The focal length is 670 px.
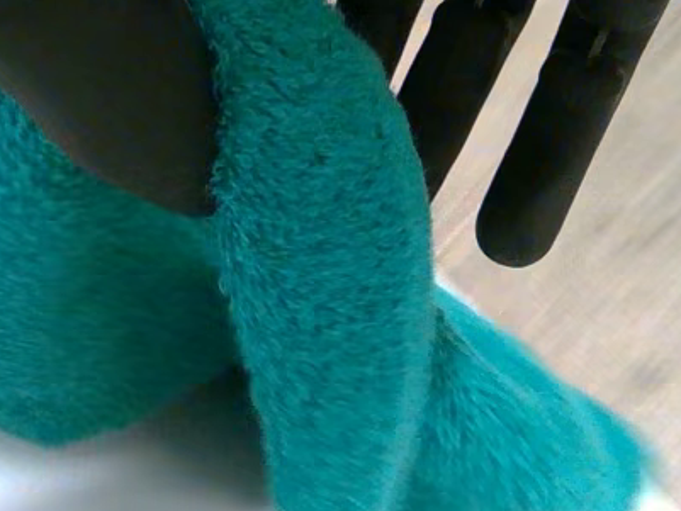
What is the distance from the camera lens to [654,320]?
57.3 centimetres

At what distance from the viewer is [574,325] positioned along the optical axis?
0.604 metres

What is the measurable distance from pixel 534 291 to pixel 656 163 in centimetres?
15.0

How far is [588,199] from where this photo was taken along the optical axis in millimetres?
601

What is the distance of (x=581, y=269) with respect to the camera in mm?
602

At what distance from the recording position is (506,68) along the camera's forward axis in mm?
637

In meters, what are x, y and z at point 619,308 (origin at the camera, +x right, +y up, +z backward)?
(0.239, -0.045, -0.586)

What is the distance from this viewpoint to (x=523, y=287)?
62.8 centimetres

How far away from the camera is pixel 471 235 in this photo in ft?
2.141

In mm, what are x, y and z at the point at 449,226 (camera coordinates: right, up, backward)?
(106, 29, -665)

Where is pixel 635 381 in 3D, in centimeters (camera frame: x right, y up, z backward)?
(25.0, -10.6, -57.9)

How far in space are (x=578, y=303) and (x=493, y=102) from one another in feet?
0.666

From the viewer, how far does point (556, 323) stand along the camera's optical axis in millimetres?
612

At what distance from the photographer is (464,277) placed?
0.656 meters
